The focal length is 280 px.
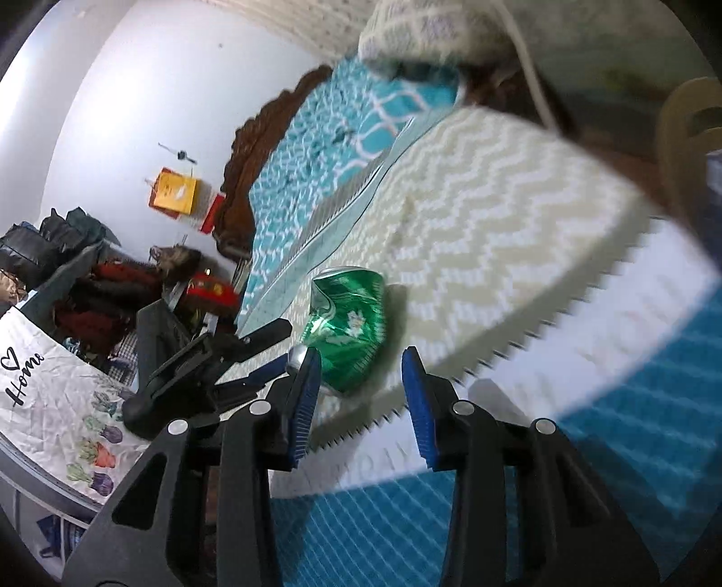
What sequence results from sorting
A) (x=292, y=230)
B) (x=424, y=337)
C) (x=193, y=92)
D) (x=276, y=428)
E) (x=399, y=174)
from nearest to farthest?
(x=276, y=428)
(x=424, y=337)
(x=399, y=174)
(x=292, y=230)
(x=193, y=92)

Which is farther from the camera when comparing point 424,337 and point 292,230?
point 292,230

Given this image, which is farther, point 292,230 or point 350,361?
point 292,230

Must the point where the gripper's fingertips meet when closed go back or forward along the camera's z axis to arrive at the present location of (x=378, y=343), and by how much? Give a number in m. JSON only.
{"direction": "forward", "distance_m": 0.074}

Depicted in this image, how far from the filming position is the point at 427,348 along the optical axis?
177mm

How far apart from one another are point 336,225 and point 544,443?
44.9 cm

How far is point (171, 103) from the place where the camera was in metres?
1.508

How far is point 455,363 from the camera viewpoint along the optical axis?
152mm

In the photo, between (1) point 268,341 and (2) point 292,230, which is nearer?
(1) point 268,341

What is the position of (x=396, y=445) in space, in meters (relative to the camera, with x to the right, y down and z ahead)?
(0.022, 0.097, 0.156)

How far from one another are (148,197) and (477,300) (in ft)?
8.759

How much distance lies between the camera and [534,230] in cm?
14.3

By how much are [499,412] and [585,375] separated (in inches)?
1.82

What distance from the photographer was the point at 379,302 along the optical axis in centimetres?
21.6

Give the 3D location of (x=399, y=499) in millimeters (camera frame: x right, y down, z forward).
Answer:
(23, 123, 131)

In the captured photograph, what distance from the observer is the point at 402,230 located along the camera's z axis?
26.7 cm

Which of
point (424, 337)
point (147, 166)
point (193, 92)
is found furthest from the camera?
point (147, 166)

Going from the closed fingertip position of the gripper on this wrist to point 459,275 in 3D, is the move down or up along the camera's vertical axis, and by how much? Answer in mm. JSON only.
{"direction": "up", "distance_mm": 48}

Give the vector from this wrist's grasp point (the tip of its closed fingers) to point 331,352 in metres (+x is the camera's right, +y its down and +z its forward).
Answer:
(-0.022, 0.008, 0.070)

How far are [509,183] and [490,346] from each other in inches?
4.87

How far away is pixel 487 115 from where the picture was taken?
232mm

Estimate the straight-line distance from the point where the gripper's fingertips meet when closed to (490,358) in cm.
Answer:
6.8

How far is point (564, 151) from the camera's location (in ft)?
0.451

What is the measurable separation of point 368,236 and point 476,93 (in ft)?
1.109

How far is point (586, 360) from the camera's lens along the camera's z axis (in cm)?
8.9

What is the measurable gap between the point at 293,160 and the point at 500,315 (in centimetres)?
176.6

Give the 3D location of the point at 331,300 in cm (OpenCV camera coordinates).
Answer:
(-2.3, 0.6, 22.2)
